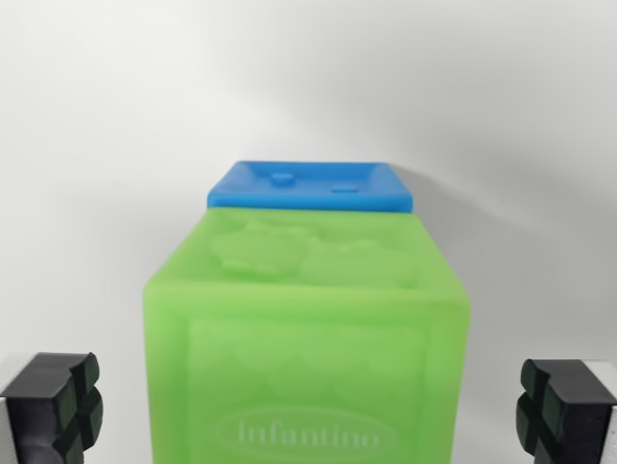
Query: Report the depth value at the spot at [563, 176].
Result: 18.6 cm
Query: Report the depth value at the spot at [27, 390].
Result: 9.1 cm
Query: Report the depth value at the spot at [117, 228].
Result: 19.6 cm
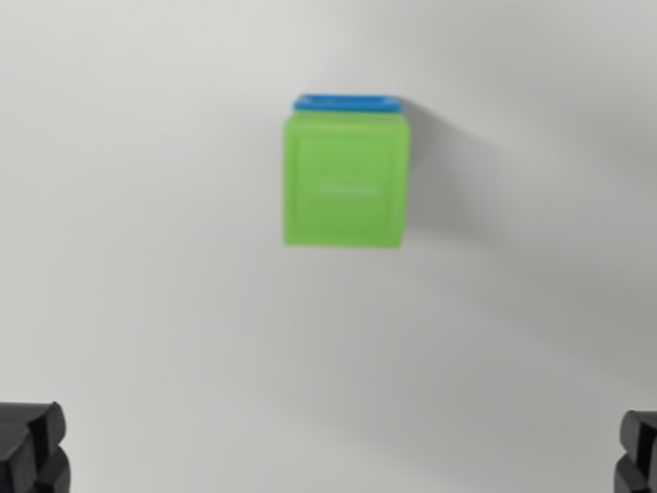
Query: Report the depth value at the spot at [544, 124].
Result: 39.5 cm
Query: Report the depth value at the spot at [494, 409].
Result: 44.8 cm
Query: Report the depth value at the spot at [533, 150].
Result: 39.9 cm
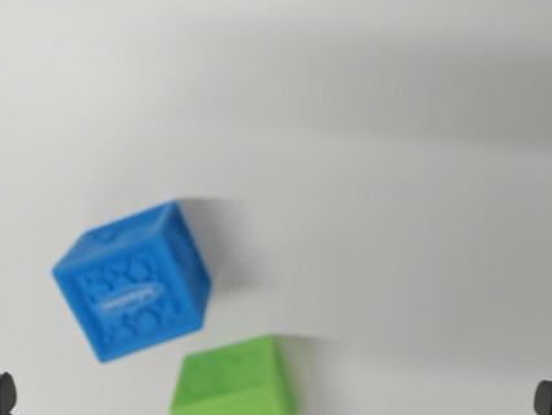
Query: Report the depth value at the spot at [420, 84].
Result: 32.8 cm
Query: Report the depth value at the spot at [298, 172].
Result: 34.1 cm
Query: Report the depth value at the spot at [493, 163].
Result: 33.9 cm
